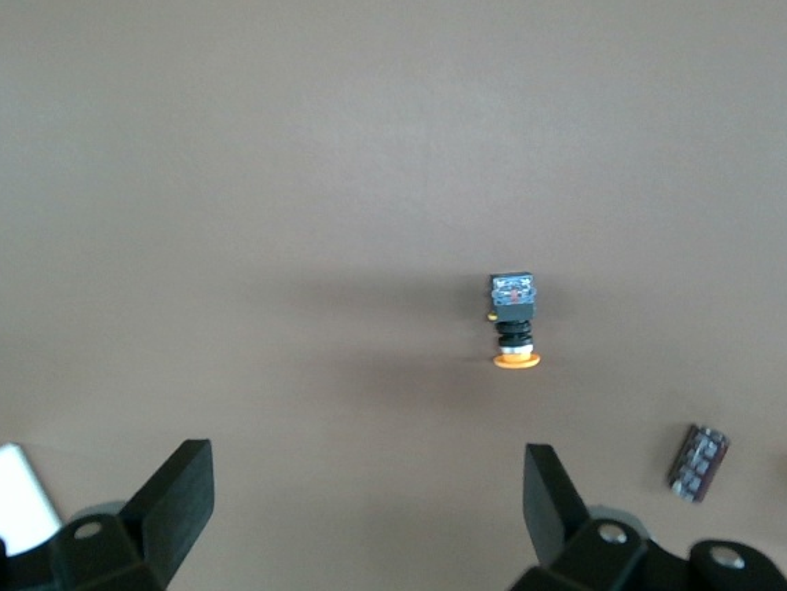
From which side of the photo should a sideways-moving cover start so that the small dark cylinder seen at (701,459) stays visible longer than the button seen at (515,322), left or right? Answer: Left
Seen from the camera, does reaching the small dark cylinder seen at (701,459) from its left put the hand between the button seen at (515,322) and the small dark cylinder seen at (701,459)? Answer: Yes
